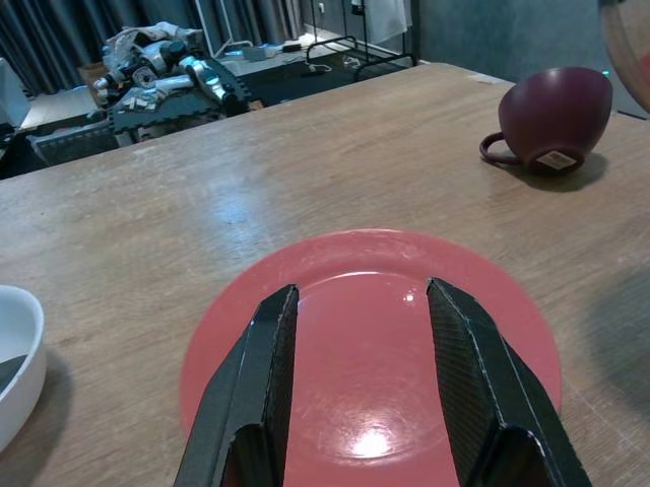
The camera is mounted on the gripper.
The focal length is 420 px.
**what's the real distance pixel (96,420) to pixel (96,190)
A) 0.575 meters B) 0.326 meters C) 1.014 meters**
B

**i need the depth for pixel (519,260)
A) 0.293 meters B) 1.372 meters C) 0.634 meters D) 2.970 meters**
A

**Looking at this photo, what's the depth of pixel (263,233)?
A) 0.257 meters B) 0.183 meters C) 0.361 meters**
C

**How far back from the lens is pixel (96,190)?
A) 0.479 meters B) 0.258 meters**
A

